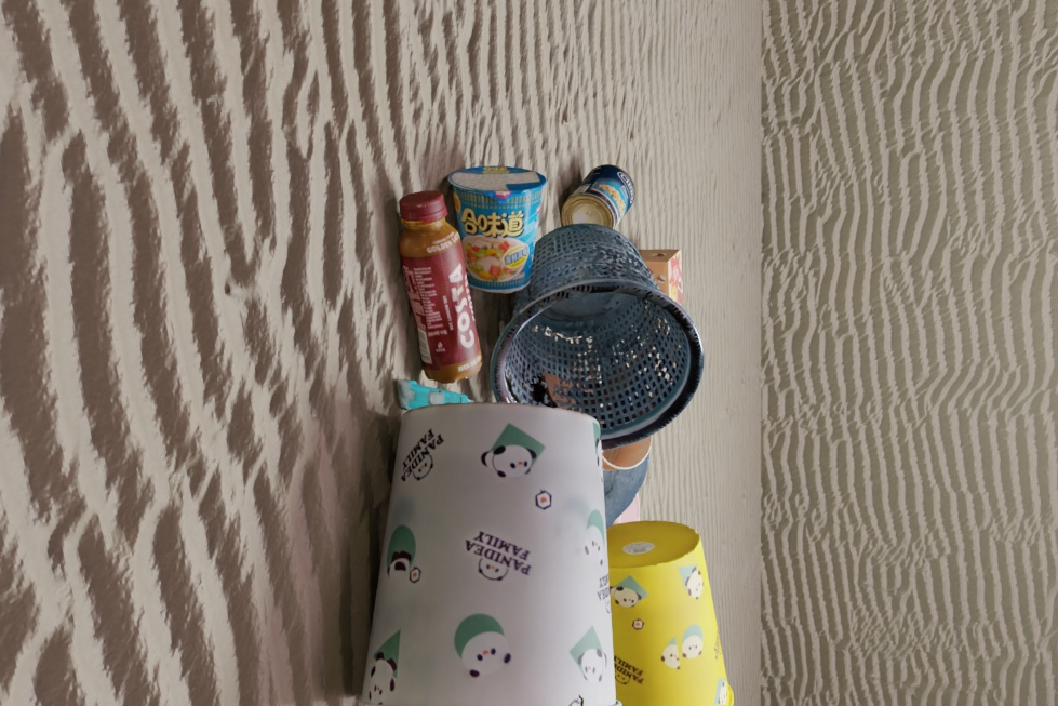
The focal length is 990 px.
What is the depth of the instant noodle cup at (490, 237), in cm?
100.6
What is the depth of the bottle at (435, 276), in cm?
91.5
